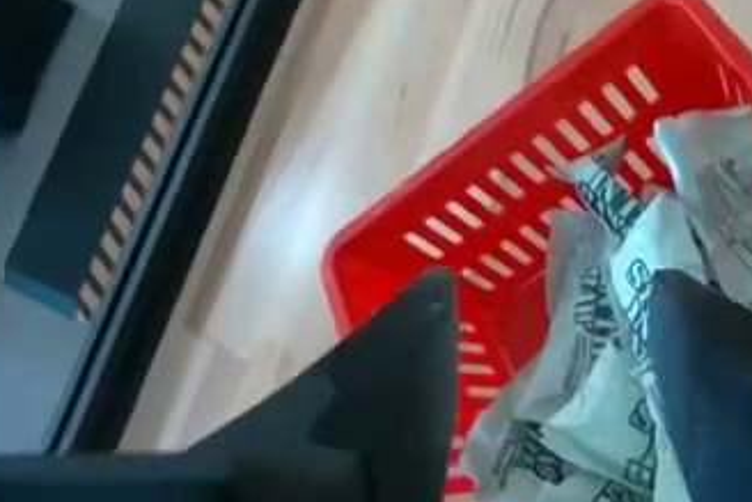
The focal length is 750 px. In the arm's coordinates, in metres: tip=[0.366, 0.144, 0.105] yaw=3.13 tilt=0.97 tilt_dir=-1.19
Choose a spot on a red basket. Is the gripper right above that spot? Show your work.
Red basket: at (668, 63)
Going straight down, the gripper lands at: (721, 415)
Offset right in the picture ≈ 0.011 m (measured parallel to the ground, though from here the point appears left of the landing spot)
Offset up in the picture ≈ 0.071 m
Picture right, in the arm's axes = (cos(yaw), sin(yaw)) = (cos(3.13), sin(3.13)) = (-1.000, 0.012)
Picture up, in the arm's axes = (-sin(yaw), cos(yaw)) = (-0.012, -1.000)
Move = offset right * picture right + offset up * picture up = 0.011 * (-1.000, 0.012) + 0.071 * (-0.012, -1.000) = (-0.012, -0.071) m
Goal = tip + move = (0.366, 0.144) + (-0.012, -0.071) = (0.354, 0.073) m
Length of the move = sqrt((-0.012)^2 + (-0.071)^2) = 0.072 m
Lined up (within 0.02 m)? 0.072 >= 0.02, so no
